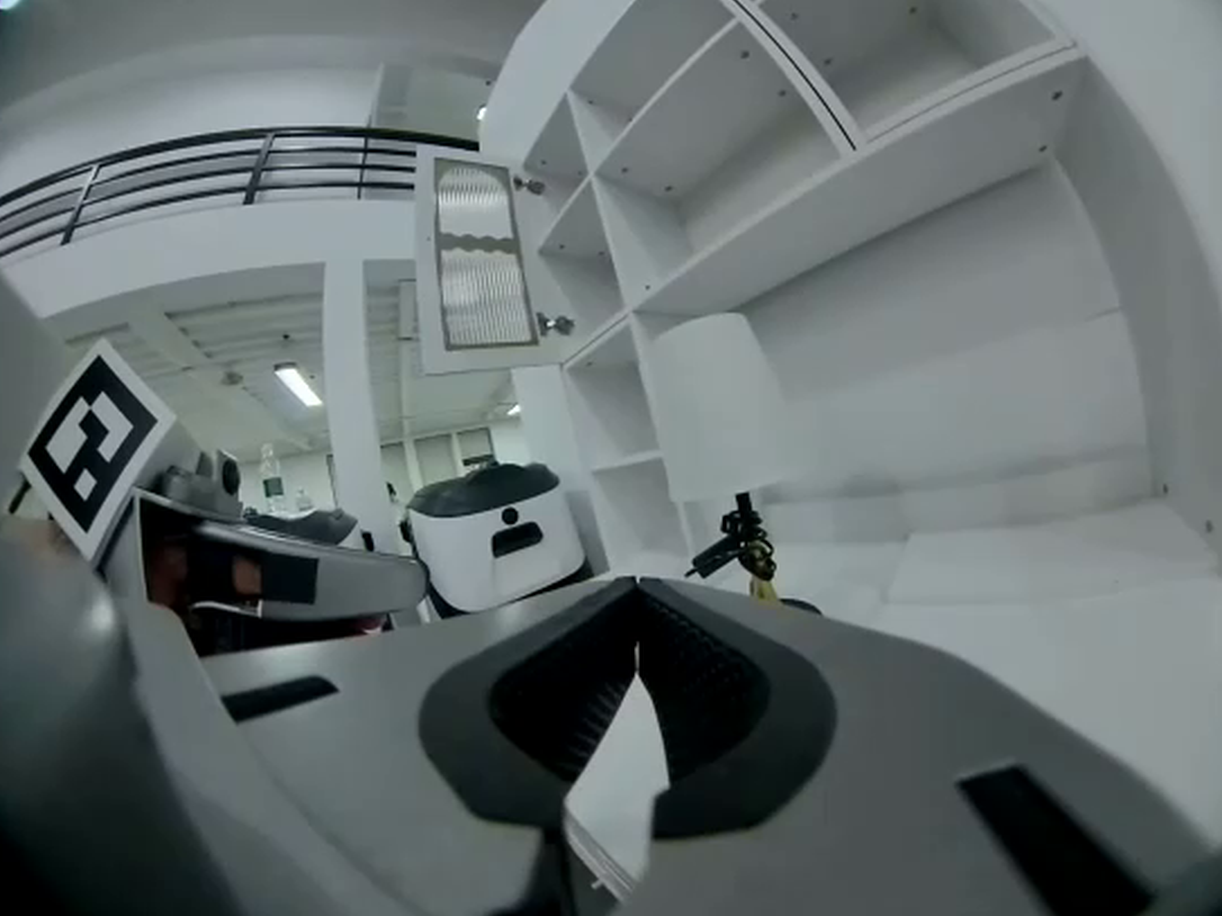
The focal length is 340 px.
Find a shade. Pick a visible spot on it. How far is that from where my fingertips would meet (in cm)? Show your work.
Where the fingertips would meet: at (614, 584), depth ≈ 10.7 cm
Shade: at (719, 412), depth ≈ 30.6 cm
Ahead = object depth − fingertip depth = 30.6 − 10.7 = 19.9 cm
Right of the fingertips ≈ 8.3 cm
Down from the fingertips ≈ -6.4 cm
Straight-line distance = √(ahead² + right² + down²) = √(19.9² + 8.3² + (-6.4)²) = 22.5 cm
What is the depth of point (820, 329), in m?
0.54
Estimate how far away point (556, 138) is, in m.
0.73
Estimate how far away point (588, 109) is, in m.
0.61
